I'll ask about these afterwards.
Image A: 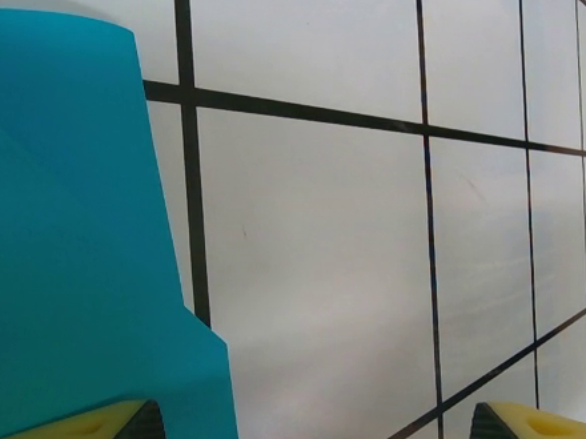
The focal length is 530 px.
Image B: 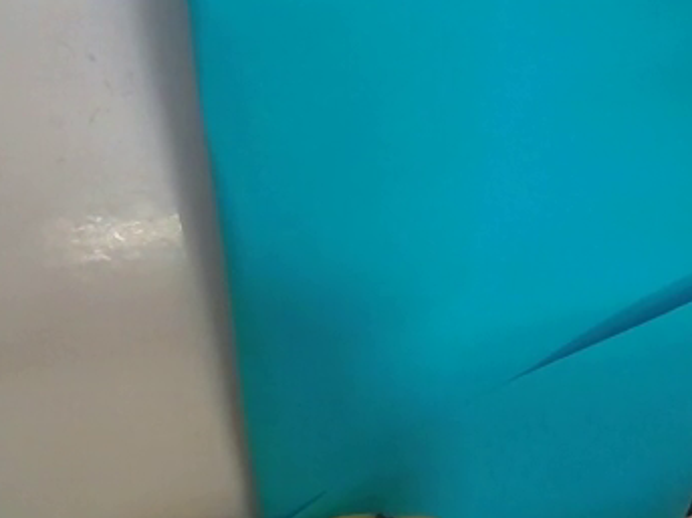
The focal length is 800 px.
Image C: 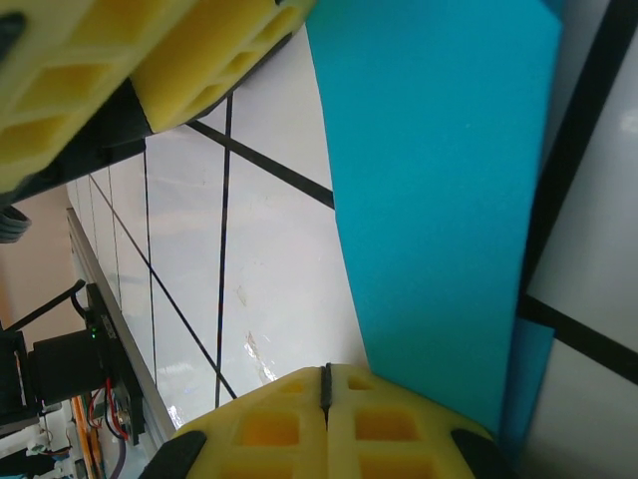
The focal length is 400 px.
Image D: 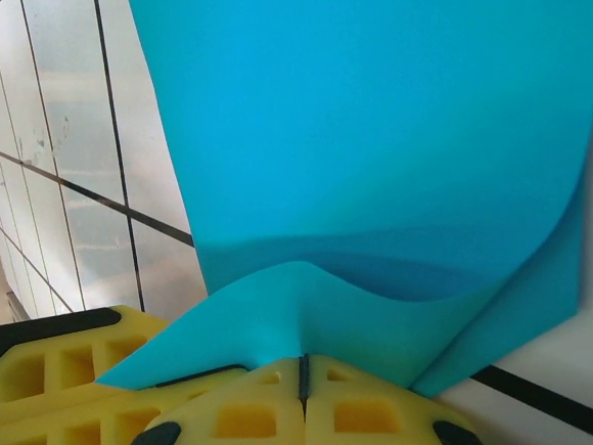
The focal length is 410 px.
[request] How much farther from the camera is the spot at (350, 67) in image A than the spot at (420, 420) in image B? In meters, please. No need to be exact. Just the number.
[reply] 0.06
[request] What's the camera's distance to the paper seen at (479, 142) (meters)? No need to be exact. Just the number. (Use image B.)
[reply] 0.10
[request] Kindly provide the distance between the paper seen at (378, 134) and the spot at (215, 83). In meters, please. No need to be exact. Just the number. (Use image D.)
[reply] 0.05
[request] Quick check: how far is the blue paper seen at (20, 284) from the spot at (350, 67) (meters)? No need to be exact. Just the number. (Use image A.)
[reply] 0.11
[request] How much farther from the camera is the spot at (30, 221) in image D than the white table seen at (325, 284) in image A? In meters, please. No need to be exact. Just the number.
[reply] 0.19
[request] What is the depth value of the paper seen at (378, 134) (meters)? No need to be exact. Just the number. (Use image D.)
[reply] 0.07
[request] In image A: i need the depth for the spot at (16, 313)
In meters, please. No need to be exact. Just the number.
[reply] 0.08
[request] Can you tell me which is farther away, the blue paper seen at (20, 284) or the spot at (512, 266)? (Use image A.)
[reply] spot at (512, 266)
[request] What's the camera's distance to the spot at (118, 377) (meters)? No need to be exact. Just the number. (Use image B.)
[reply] 0.08
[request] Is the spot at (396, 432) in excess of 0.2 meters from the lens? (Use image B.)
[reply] Nope.
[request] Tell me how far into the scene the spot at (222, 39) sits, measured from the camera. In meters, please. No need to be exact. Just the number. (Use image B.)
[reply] 0.08
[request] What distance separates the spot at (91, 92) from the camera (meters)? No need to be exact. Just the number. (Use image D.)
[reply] 0.16
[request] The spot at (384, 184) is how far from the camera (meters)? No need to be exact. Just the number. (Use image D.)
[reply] 0.07
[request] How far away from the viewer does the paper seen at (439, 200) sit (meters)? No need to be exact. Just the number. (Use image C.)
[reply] 0.07
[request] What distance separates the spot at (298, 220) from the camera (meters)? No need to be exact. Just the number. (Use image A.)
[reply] 0.14
